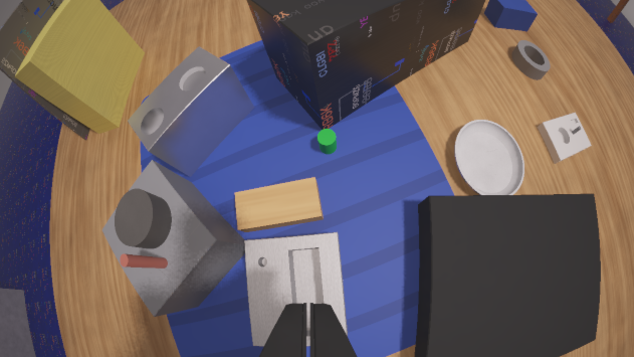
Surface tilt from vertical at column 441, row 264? 90 deg
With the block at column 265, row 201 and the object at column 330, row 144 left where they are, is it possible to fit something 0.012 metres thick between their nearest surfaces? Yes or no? yes
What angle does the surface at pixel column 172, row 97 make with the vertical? 90 deg
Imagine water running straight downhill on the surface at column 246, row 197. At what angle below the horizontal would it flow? 0 deg
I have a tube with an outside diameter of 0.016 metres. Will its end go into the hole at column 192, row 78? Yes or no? yes
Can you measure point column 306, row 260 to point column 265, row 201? 0.055 metres
